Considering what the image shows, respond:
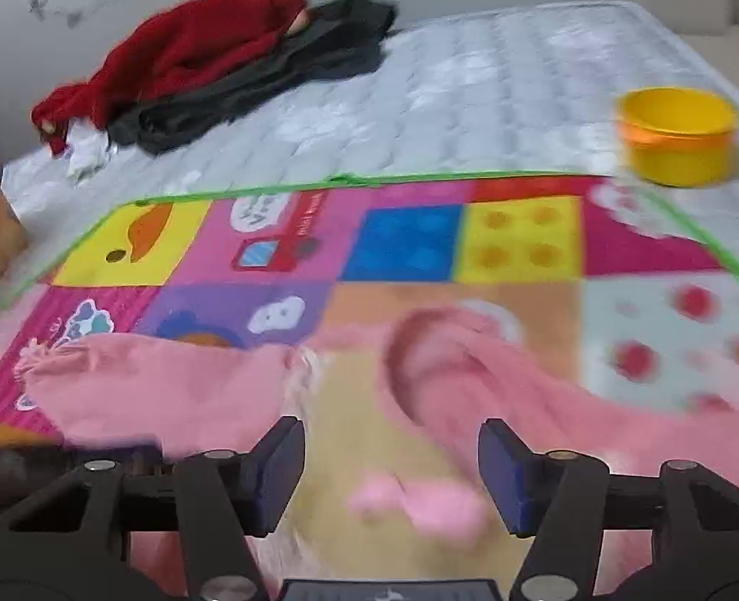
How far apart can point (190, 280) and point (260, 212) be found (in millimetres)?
98

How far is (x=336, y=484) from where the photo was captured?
290mm

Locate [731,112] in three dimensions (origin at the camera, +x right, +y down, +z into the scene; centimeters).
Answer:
(32.2, -17.0, 39.0)

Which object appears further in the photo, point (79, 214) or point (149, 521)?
point (79, 214)

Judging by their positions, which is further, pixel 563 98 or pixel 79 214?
pixel 79 214

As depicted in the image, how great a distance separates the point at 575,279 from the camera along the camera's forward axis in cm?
35.4

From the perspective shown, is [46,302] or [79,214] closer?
[46,302]

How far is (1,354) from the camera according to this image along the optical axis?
50.3 centimetres

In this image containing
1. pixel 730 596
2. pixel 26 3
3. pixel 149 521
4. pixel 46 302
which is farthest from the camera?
pixel 26 3

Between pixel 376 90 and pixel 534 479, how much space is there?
732 millimetres

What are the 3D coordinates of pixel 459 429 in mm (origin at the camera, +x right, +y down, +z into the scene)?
(49, 71, 291)

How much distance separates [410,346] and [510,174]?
217 mm

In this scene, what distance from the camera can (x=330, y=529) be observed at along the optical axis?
27.2cm

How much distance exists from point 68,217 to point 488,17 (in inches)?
32.01

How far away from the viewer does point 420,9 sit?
105.2 cm

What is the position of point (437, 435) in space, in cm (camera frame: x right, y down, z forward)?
(3.7, 7.4, 29.3)

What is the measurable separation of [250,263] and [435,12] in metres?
0.85

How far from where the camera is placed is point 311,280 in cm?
43.9

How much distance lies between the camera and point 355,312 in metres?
0.40

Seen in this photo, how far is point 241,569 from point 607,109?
23.97 inches

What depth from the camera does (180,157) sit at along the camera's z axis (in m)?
0.76

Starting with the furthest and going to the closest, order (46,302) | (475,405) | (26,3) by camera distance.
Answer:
1. (26,3)
2. (46,302)
3. (475,405)

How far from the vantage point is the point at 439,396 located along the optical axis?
312 mm
